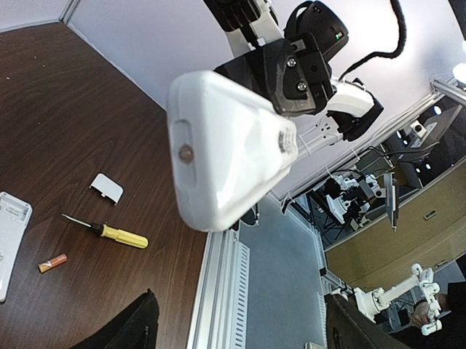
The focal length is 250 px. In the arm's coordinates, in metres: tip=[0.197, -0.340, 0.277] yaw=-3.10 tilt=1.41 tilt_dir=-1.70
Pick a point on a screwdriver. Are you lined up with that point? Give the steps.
Screwdriver: pixel (121, 236)
Going straight down, the gripper lands at: (86, 348)
Offset right in the image ≈ -0.008 m (measured in the arm's xy plane; from this camera angle, the point appears right of the landing spot)
Offset up in the image ≈ 0.175 m
Image right, in the arm's axes = (cos(yaw), sin(yaw)) = (cos(-3.10), sin(-3.10)) = (-0.999, -0.042)
Image up, in the arm's axes = (-sin(yaw), cos(yaw)) = (0.042, -0.999)
Move = offset right × image right + offset up × image up = -0.008 × (-0.999, -0.042) + 0.175 × (0.042, -0.999) = (0.015, -0.174) m
New position = tip + move = (0.197, -0.340) + (0.015, -0.174) = (0.212, -0.514) m
Length of the move = √(0.015² + (-0.174)²) = 0.175 m
Lined up (within 0.02 m)? 0.175 ≥ 0.02, so no
